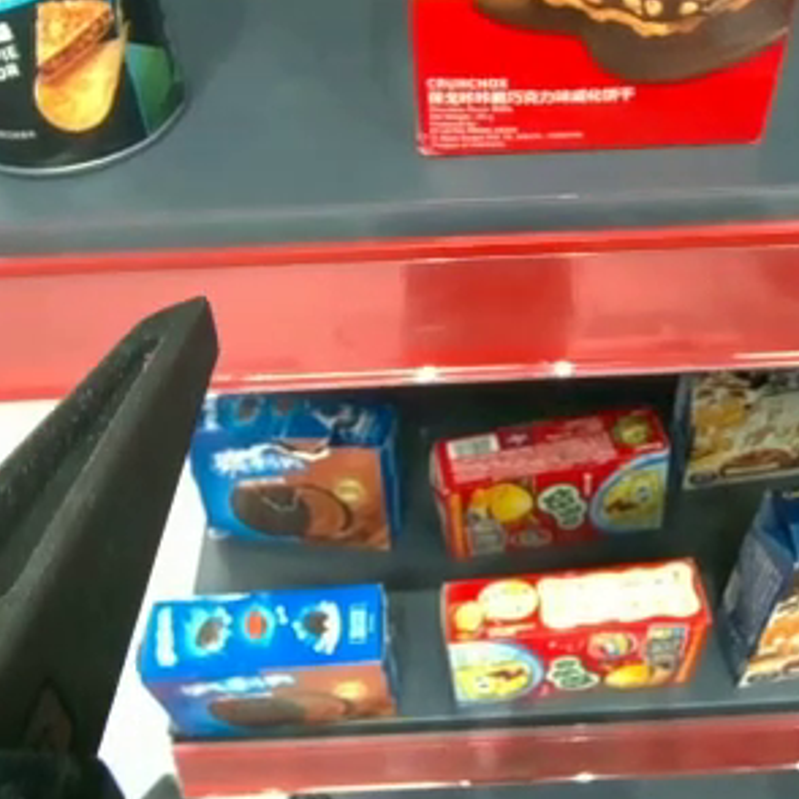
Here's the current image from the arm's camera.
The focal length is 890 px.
the orange box at (572, 631) span	0.140 meters
depth of the orange box at (572, 631)	0.474 meters
